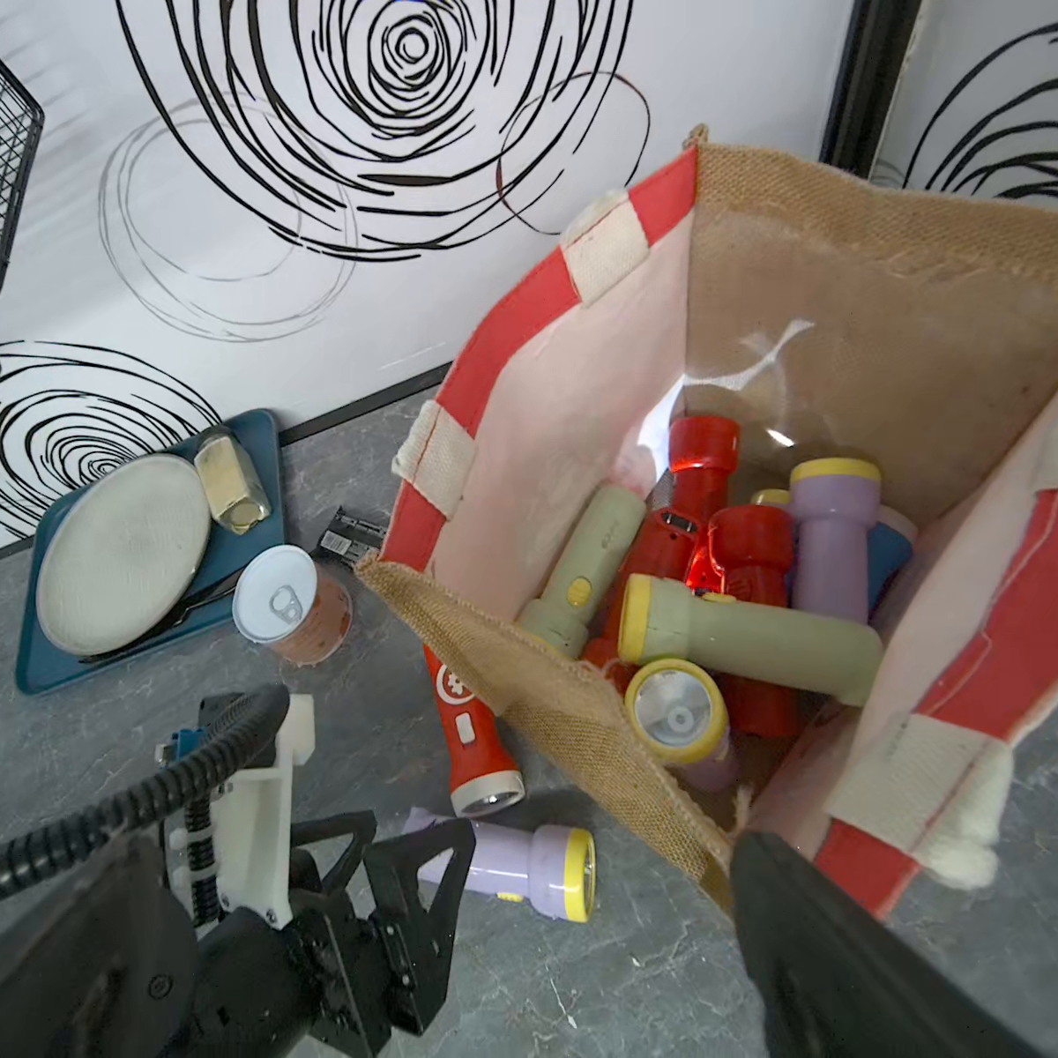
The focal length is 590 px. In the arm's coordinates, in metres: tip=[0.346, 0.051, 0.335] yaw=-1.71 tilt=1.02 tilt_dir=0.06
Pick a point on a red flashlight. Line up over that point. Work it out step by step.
Red flashlight: pixel (486, 780)
Going straight down, the gripper lands at: (610, 887)
Gap right in the image ≈ -0.065 m
Gap up in the image ≈ 0.053 m
Image right, in the arm's axes = (cos(yaw), sin(yaw)) = (cos(-1.71), sin(-1.71)) = (-0.139, -0.990)
Image up, in the arm's axes = (-sin(yaw), cos(yaw)) = (0.990, -0.139)
Move = gap right * image right + gap up * image up = -0.065 * (-0.139, -0.990) + 0.053 * (0.990, -0.139) = (0.062, 0.057) m
New position = tip + move = (0.346, 0.051) + (0.062, 0.057) = (0.408, 0.108) m
Distance to move = sqrt(0.062^2 + 0.057^2) = 0.084 m
Lined up before moving (within 0.02 m)? 0.084 >= 0.02, so no
